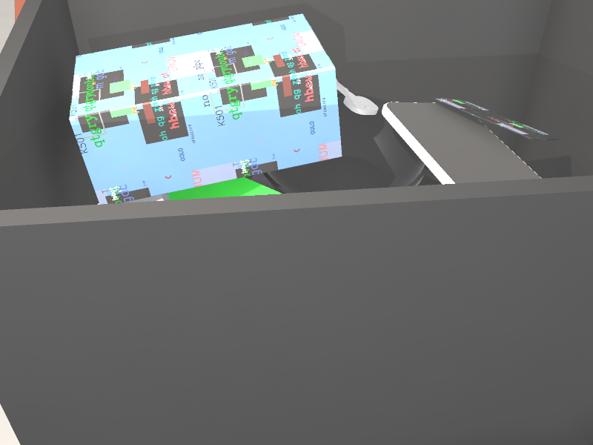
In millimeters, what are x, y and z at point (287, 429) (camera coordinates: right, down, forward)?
(-5, 120, 397)

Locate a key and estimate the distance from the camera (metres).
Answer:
(357, 102), 0.523 metres

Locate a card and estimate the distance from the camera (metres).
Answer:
(497, 119), 0.509 metres

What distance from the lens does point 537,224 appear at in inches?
12.05

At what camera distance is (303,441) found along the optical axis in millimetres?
407

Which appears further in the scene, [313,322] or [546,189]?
[313,322]

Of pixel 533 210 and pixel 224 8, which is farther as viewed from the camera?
pixel 224 8

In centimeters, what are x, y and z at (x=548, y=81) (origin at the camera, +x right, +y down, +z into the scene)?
(20.8, -11.7, 56.4)

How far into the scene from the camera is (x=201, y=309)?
32.2 centimetres

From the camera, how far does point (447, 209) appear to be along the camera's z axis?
0.967ft

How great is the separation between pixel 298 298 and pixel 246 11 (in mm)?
290

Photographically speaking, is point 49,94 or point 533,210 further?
point 49,94

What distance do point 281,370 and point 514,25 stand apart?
364 mm

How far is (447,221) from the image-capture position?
0.300 metres

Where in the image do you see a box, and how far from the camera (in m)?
(204, 108), 0.418 m

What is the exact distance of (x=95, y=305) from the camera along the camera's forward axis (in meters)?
0.313

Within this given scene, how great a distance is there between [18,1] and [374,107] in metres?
0.675

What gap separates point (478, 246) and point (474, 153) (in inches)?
6.73

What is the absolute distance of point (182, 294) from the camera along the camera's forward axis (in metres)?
0.314

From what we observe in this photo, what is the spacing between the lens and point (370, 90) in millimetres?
587
